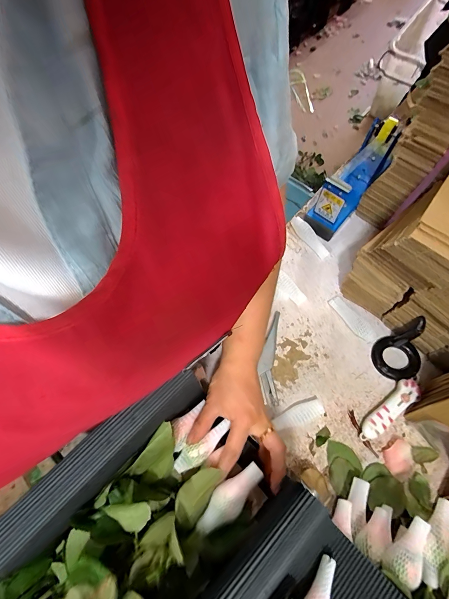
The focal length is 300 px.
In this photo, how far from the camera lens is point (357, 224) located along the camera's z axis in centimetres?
58.9

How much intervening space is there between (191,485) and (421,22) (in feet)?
8.137

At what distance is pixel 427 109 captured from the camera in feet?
1.238

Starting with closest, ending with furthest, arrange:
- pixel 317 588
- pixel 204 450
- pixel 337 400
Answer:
pixel 317 588 < pixel 204 450 < pixel 337 400

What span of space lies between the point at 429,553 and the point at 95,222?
0.419 metres

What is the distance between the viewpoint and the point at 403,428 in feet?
1.443

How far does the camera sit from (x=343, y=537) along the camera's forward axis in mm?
306

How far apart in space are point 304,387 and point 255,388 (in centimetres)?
13.6

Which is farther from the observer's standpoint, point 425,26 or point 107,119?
point 425,26

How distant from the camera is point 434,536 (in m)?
0.304

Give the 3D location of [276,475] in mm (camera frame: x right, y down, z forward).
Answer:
(56, 188, 323)

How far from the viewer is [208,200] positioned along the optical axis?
6.19 inches

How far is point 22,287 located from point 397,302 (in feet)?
1.514

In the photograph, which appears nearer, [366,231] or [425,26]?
[366,231]

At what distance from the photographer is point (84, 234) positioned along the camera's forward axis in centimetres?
13.1

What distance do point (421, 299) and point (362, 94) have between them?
2.421m

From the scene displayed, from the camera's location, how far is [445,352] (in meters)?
0.432

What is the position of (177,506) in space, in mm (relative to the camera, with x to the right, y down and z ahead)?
(-50, 220, 321)

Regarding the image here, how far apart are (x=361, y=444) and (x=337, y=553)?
161 millimetres

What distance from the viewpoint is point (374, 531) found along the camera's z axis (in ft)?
1.091

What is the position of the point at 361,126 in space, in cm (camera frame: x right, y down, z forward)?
(96.1, -121.2, 211.4)

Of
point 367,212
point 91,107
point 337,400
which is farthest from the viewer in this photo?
point 367,212

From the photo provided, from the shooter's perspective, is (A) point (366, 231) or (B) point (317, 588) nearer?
(B) point (317, 588)
